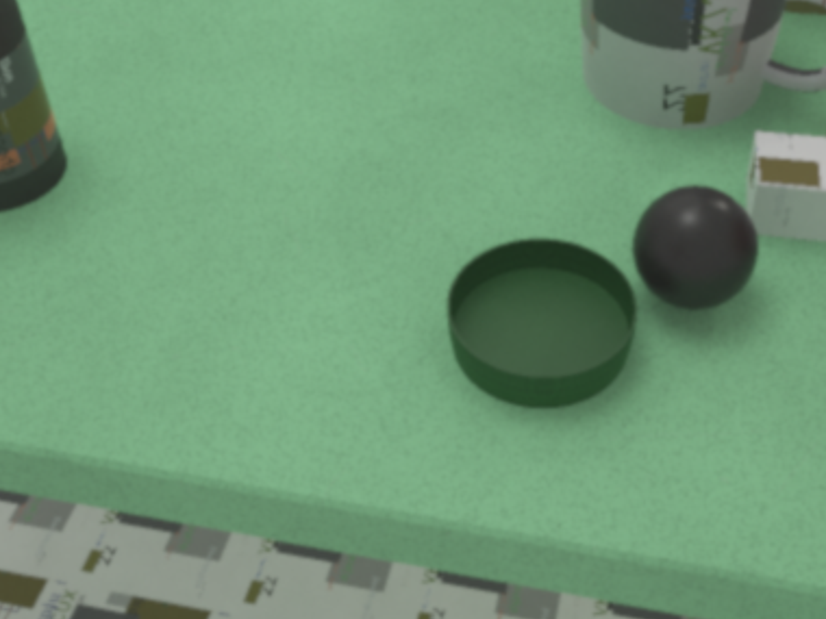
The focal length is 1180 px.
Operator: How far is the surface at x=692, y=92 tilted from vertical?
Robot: 5 deg
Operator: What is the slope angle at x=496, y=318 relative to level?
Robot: 0 deg
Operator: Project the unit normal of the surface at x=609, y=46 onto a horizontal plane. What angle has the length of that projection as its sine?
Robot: 86 deg
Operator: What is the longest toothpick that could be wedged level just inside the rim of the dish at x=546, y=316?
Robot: 6.6 centimeters
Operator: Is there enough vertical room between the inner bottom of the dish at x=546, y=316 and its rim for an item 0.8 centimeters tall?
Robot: yep
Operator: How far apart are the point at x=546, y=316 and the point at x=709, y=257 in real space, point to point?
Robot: 6.5 centimeters
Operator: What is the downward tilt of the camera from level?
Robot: 47 deg
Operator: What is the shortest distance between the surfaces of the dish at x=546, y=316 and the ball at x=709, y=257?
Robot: 0.5 centimeters
